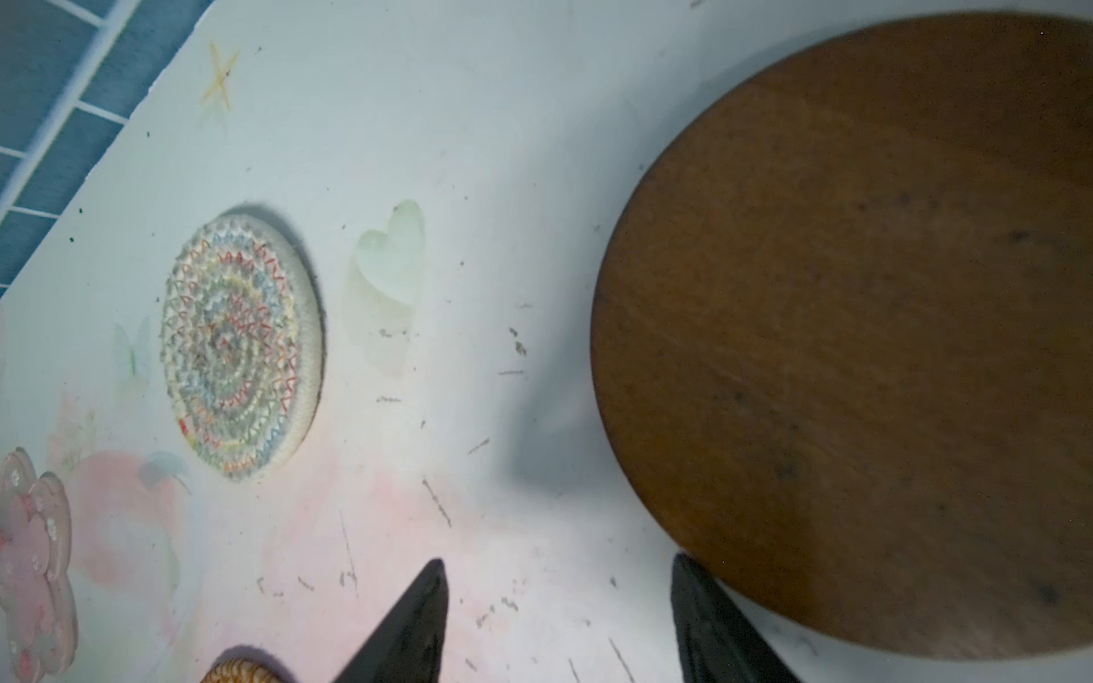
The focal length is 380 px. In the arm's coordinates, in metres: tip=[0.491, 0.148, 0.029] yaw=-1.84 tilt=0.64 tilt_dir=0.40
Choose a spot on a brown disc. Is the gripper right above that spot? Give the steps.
Brown disc: at (844, 309)
Spot straight below the gripper: (574, 549)
Gap right in the picture ≈ 0.060 m
Gap up in the picture ≈ 0.059 m
Picture right, in the arm's axes = (cos(yaw), sin(yaw)) = (cos(-1.84), sin(-1.84)) = (-0.266, -0.964)
Picture up, in the arm's axes = (-sin(yaw), cos(yaw)) = (0.964, -0.266)
Move = gap right × picture right + gap up × picture up = 0.060 × (-0.266, -0.964) + 0.059 × (0.964, -0.266) = (0.041, -0.074) m
Target = tip + move = (0.491, 0.148) + (0.041, -0.074) = (0.532, 0.074) m
Length of the move = √(0.041² + (-0.074)²) = 0.085 m
Lined up (within 0.02 m)? 0.085 ≥ 0.02, so no
